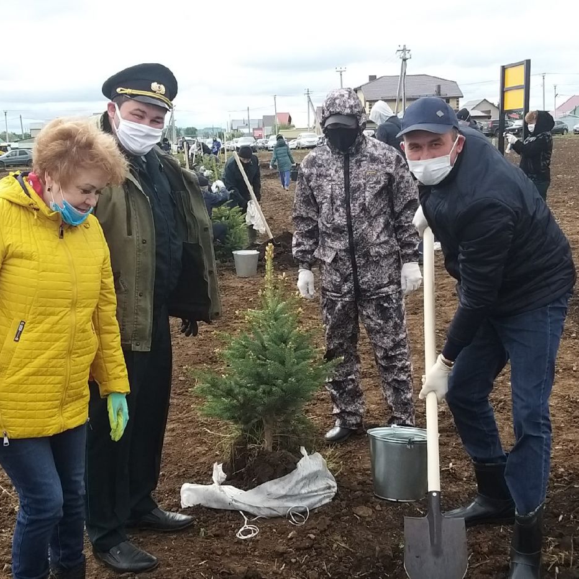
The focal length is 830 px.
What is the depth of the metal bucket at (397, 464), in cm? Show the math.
Endpoints: (397, 426), (397, 502)
Real size ≈ 34.6 cm
Apparent size = 502 - 426 = 76 px
Depth = focal length × real size / apparent size = 830 × 34.6 / 76 = 377.9 cm
